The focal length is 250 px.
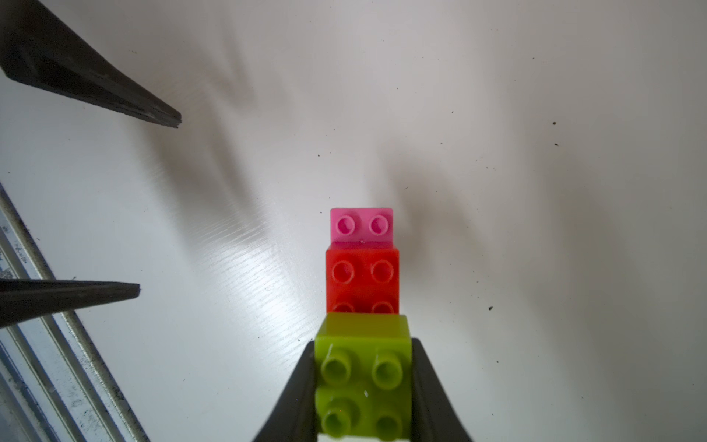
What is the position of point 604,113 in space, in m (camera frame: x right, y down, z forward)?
(0.222, -0.087, 0.221)

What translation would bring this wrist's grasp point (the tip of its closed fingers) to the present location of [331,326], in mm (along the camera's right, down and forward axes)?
(-9, -16, -11)

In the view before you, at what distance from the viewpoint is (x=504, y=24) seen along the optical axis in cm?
21.5

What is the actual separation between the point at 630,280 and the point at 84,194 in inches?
19.37

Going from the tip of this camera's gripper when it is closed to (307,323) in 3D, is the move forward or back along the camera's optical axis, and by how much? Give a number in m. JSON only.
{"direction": "forward", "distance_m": 0.126}

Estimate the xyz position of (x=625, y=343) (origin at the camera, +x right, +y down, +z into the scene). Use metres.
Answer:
(0.252, 0.110, 0.231)

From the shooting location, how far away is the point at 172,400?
222mm

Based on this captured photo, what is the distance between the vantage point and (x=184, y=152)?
0.694 ft

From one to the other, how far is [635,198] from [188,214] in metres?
0.401

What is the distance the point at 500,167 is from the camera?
0.722ft

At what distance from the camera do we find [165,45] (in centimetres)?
20.7

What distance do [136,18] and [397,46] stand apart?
219 mm

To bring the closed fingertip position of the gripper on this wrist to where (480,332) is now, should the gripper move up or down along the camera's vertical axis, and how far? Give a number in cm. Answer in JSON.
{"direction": "down", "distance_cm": 4.7}

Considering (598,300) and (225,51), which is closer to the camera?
(225,51)

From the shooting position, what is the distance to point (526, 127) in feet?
0.719

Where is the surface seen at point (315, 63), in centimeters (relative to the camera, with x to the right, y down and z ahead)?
(-3.5, -12.2, 21.1)

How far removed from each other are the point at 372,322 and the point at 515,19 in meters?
0.268

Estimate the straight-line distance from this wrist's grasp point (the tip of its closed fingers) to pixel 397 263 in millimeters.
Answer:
38

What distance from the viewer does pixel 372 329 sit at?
82mm

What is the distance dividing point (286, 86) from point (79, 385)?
30.6 centimetres

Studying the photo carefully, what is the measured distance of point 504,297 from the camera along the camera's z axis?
226 millimetres

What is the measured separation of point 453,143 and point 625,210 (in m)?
0.170

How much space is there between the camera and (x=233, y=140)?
212mm
